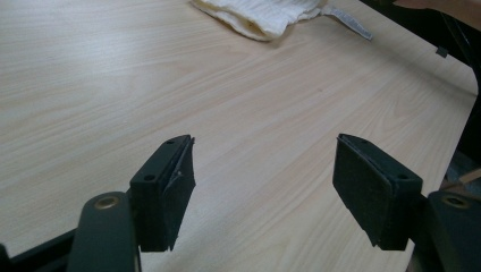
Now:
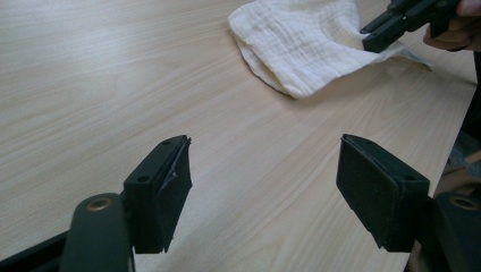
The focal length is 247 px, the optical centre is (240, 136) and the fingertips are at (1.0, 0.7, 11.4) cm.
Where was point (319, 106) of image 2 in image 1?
[326, 115]
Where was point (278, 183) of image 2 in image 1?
[285, 185]
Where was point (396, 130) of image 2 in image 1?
[397, 143]
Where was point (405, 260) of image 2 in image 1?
[405, 265]
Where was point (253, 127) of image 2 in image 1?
[262, 132]
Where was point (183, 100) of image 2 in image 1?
[196, 103]
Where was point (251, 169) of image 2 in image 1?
[259, 171]
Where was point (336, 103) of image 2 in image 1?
[341, 113]
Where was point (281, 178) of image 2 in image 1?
[289, 181]
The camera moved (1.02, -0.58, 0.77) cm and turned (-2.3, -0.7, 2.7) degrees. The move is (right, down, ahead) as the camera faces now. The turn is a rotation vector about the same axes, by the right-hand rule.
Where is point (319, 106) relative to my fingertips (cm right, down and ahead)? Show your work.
Same point in image 1: (326, 115)
Lens distortion: small
With the camera's turn undone = (326, 115) rotated by (2.3, 0.7, -2.7) degrees = (328, 101)
Shift in x = 328 - 319 = 9 px, too small to triangulate
Depth by eye ≈ 24.7 cm
Right of the camera = (x - centre x) × depth / focal length = (319 - 240) × 24.7 / 247 = 7.9 cm
Down from the camera = (y - centre y) × depth / focal length = (106 - 136) × 24.7 / 247 = -3.0 cm
Offset = (right, down, depth) - fingertips = (7.9, -3.0, 24.7) - (1.0, 0.7, 11.4) = (6.9, -3.7, 13.3) cm
Between the fingers? no
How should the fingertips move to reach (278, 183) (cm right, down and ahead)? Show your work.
Same point in image 1: (285, 185)
Lens distortion: small
With the camera's turn undone = (285, 185) rotated by (2.3, 0.7, -2.7) degrees = (290, 173)
Shift in x = 290 - 278 = 12 px
Pixels from centre = 290 - 240 = 50 px
Depth = (focal length × move right - pixels from centre × move ahead) / shift = (247 × 1.02 - 50 × 0.77) / 12 = (251.94 - 38.5) / 12 = 213.44 / 12 = 17.8 cm
Right of the camera = (x - centre x) × depth / focal length = (278 - 240) × 17.8 / 247 = 2.7 cm
Down from the camera = (y - centre y) × depth / focal length = (183 - 136) × 17.8 / 247 = 3.4 cm
Offset = (right, down, depth) - fingertips = (2.7, 3.4, 17.8) - (1.0, 0.7, 11.4) = (1.7, 2.7, 6.4) cm
Between the fingers? no
